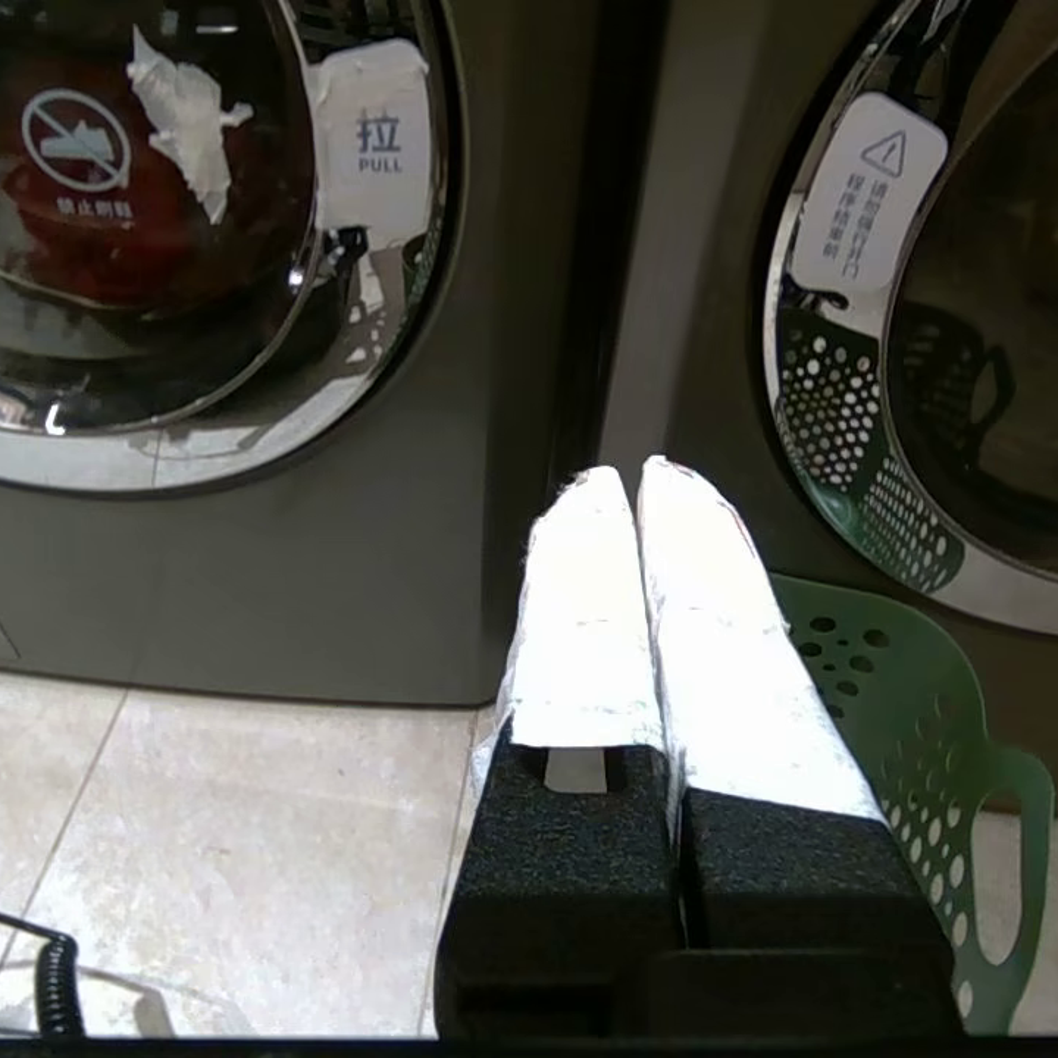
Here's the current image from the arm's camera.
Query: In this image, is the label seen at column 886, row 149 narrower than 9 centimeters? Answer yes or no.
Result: yes
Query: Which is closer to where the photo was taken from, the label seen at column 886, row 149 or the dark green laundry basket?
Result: the label
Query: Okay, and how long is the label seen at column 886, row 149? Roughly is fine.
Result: about 10 centimeters
